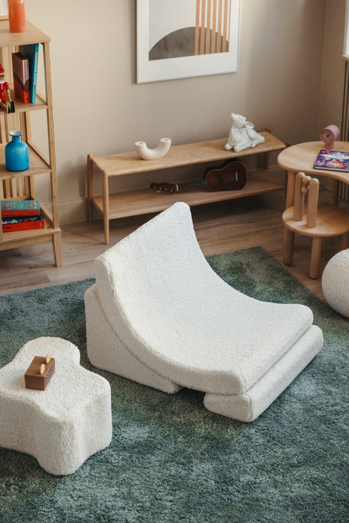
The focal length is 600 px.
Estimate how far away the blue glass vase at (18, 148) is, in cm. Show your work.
Edge pixels: (16, 130), (17, 171)
True span ≈ 21.1 cm
Span in pixels = √((17 - 16)² + (171 - 130)²) = 41 px
Depth = focal length × true span / span in pixels = 600 × 21.1 / 41 = 308.8 cm
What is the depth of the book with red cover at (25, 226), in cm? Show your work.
Edge pixels: (2, 229), (44, 223)
True span ≈ 23.5 cm
Span in pixels = √((44 - 2)² + (229 - 223)²) = 42 px
Depth = focal length × true span / span in pixels = 600 × 23.5 / 42 = 335.7 cm
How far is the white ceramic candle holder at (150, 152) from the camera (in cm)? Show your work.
Edge pixels: (135, 149), (171, 144)
True span ≈ 21.9 cm
Span in pixels = √((171 - 135)² + (149 - 144)²) = 36 px
Depth = focal length × true span / span in pixels = 600 × 21.9 / 36 = 365.0 cm
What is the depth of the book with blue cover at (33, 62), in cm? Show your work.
Edge pixels: (31, 44), (31, 103)
True span ≈ 29.4 cm
Span in pixels = 103 - 44 = 59 px
Depth = focal length × true span / span in pixels = 600 × 29.4 / 59 = 299.0 cm
